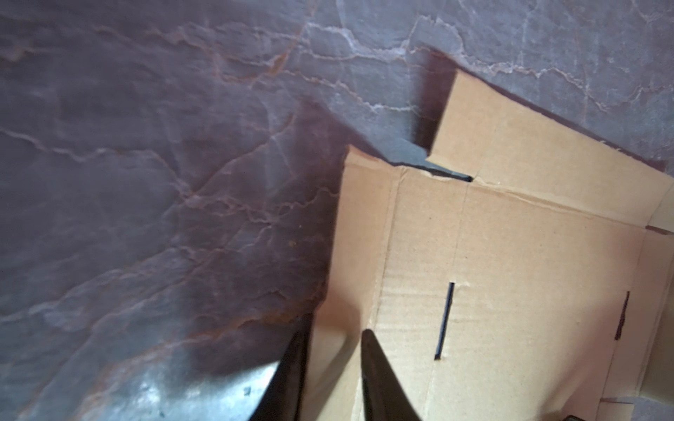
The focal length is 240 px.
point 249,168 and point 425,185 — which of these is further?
point 425,185

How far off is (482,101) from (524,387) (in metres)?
0.172

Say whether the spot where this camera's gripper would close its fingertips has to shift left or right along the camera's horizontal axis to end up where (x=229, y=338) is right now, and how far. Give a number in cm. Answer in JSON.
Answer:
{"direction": "left", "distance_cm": 3.9}

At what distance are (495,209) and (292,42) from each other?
124mm

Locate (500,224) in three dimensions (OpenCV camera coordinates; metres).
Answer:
(0.092, 0.008, 0.131)

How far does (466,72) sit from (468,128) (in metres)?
0.027

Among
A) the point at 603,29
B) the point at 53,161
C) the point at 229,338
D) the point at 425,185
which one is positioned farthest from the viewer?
the point at 603,29

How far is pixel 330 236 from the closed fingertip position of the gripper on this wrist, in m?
0.040

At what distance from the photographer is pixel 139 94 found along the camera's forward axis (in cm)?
7.3

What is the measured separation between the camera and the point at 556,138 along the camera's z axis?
137 millimetres

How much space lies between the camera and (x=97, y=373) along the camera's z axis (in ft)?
0.248

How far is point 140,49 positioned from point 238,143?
0.036m

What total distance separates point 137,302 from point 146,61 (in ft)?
0.235

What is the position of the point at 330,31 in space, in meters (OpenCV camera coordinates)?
(-0.001, -0.064, 0.091)

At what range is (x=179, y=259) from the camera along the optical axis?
0.265 feet

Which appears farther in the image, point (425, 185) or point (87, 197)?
point (425, 185)

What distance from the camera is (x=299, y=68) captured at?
0.291 ft

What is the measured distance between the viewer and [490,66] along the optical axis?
4.79 inches

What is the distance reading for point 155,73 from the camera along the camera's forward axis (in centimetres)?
7.3

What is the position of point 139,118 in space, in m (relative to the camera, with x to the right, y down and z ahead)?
(-0.060, -0.026, 0.073)

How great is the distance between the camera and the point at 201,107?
0.079m

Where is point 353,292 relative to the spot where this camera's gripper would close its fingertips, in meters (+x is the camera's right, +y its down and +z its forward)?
(0.009, -0.017, 0.010)

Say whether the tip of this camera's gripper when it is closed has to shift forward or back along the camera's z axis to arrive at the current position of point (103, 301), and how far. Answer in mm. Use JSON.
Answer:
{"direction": "back", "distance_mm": 20}

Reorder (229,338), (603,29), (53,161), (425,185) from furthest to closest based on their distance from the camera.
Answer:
(603,29)
(425,185)
(229,338)
(53,161)

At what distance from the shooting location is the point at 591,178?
154 millimetres

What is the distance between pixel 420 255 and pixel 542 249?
92 mm

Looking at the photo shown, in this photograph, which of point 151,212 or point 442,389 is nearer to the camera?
point 151,212
